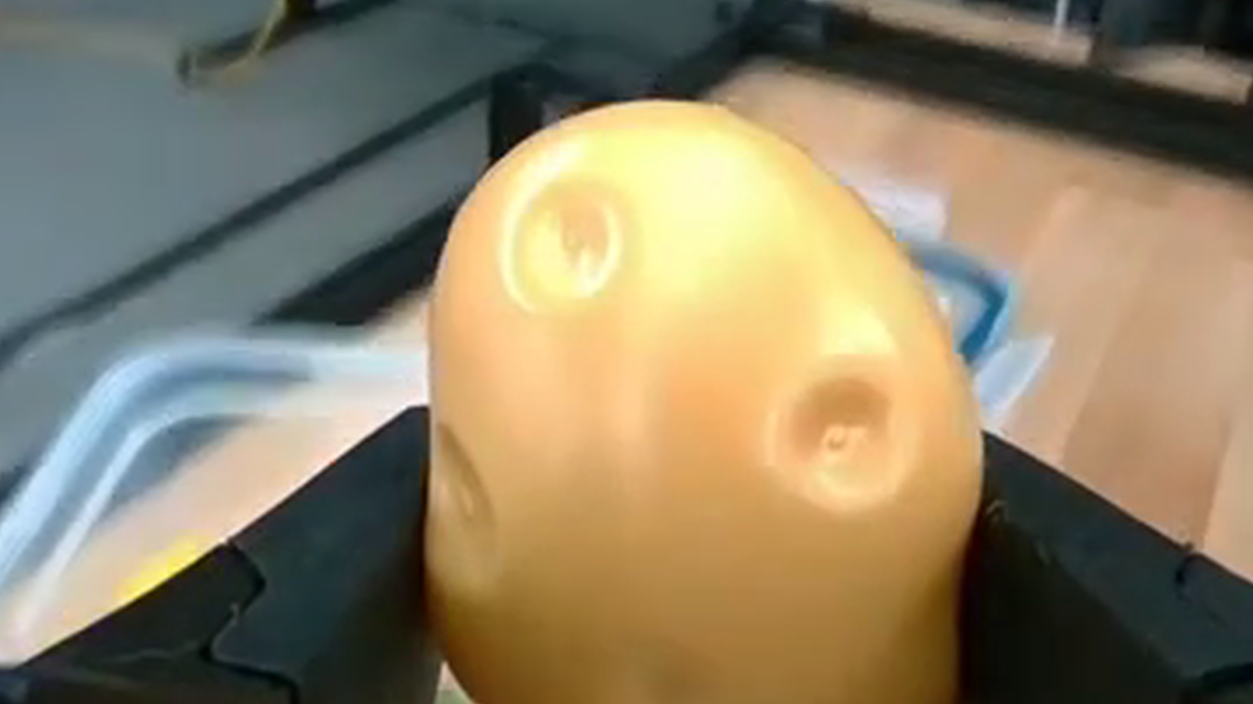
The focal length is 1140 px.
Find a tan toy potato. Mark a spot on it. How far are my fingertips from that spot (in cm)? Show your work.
Where the fingertips would meet: at (675, 465), depth ≈ 11.0 cm
Tan toy potato: at (705, 471), depth ≈ 7.4 cm
Ahead = object depth - fingertip depth = 7.4 - 11.0 = -3.6 cm
Right of the fingertips ≈ -0.1 cm
Down from the fingertips ≈ -0.6 cm
Total distance = √(ahead² + right² + down²) = √((-3.6)² + (-0.1)² + (-0.6)²) = 3.7 cm
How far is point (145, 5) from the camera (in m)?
3.165
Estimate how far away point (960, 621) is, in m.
0.085
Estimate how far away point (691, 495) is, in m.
0.073
